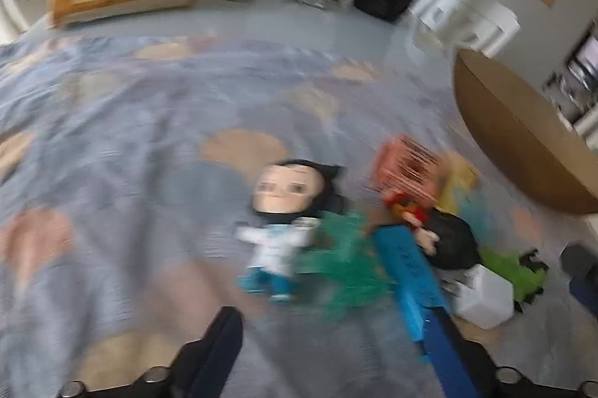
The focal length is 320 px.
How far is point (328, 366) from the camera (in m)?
0.13
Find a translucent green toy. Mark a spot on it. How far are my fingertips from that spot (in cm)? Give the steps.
Where the fingertips would meet: at (330, 311), depth ≈ 13.1 cm
Translucent green toy: at (348, 262), depth ≈ 13.2 cm
Forward = object depth - fingertip depth = 13.2 - 13.1 = 0.1 cm
Right of the fingertips ≈ 0.7 cm
Down from the fingertips ≈ -2.1 cm
Distance = sqrt(forward^2 + right^2 + down^2) = sqrt(0.1^2 + 0.7^2 + (-2.1)^2) = 2.2 cm
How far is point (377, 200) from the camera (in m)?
0.21
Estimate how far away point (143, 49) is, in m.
0.21
